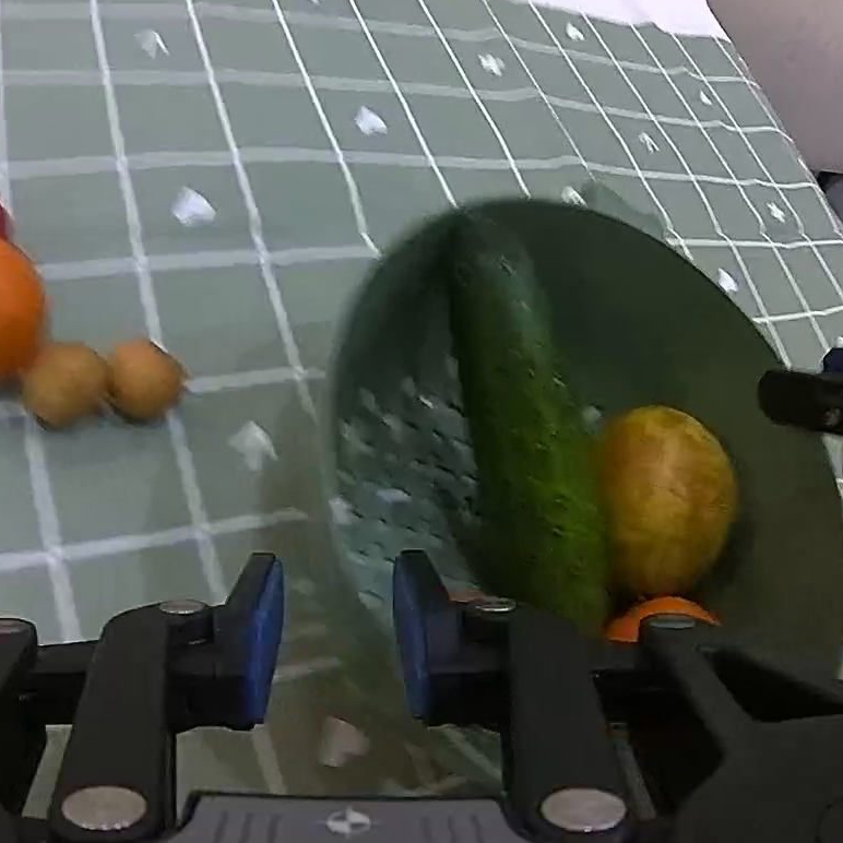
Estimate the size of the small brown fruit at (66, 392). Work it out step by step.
Actual size ≈ 2.5 cm
Edge pixels: (66, 343), (66, 426)
Size in pixels = 426 - 343 = 83 px
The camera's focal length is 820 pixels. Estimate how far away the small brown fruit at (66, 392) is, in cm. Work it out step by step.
Distance = focal length × actual size / size in pixels = 820 × 2.5 / 83 = 24.7 cm
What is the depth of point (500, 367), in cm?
23.7
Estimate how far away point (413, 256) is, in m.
0.234
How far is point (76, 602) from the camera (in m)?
0.226
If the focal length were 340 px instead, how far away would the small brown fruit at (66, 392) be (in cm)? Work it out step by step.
Distance = focal length × actual size / size in pixels = 340 × 2.5 / 83 = 10.2 cm
